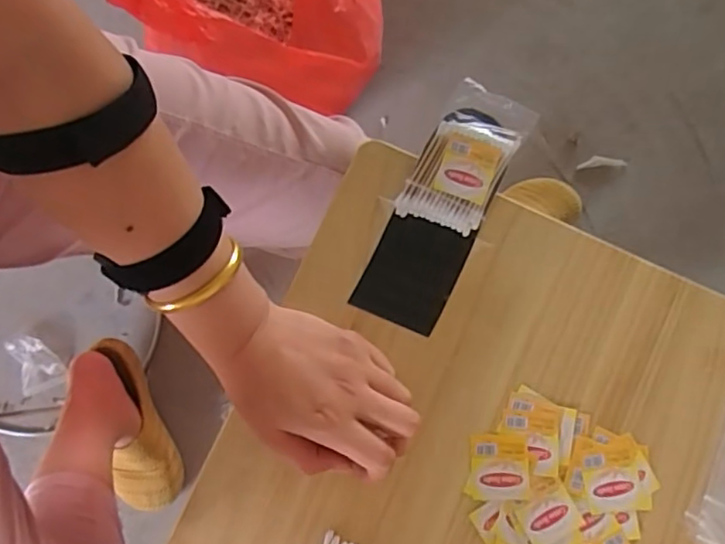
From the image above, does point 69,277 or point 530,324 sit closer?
point 530,324

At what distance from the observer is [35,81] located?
263 mm

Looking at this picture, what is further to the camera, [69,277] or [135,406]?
[69,277]

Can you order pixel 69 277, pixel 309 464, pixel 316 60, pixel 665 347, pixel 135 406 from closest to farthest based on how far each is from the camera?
pixel 309 464
pixel 665 347
pixel 316 60
pixel 135 406
pixel 69 277

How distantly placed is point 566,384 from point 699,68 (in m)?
0.788

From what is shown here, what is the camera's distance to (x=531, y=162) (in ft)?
3.183

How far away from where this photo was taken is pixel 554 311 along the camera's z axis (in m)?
0.446

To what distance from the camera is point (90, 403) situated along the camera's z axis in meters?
0.757

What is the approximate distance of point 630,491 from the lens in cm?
42.7

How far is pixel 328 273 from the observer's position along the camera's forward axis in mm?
445

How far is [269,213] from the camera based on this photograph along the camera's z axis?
20.37 inches

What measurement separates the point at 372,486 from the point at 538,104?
739 millimetres

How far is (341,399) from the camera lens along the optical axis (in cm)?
38.6

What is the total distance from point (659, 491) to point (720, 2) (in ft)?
2.914

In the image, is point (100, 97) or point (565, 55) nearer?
point (100, 97)

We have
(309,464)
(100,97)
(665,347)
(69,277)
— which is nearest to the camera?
(100,97)

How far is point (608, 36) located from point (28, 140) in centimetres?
95.7

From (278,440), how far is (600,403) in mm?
226

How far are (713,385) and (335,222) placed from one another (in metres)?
0.293

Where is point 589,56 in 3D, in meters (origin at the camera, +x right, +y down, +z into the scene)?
(0.367, -0.348, 0.999)

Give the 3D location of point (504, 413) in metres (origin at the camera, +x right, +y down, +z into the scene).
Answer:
(0.099, 0.098, 0.434)

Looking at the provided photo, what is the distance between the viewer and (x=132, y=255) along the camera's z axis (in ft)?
1.107

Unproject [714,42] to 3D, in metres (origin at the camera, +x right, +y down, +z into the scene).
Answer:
(0.561, -0.366, 0.986)
